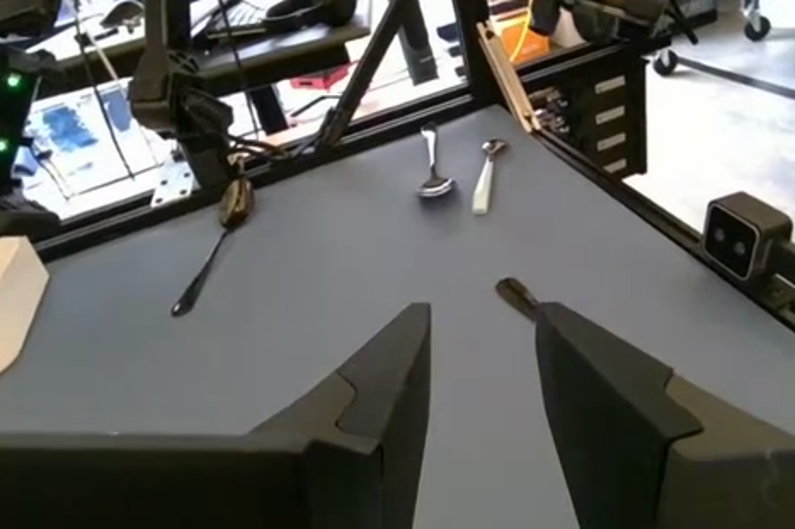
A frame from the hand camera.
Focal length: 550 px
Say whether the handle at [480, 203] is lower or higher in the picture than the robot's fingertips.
Higher
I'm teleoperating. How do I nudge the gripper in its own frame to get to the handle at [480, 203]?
3.6cm to the right, then 10.3cm down, then 40.9cm forward
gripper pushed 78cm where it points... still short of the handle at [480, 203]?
No
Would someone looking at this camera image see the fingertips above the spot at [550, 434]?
Yes
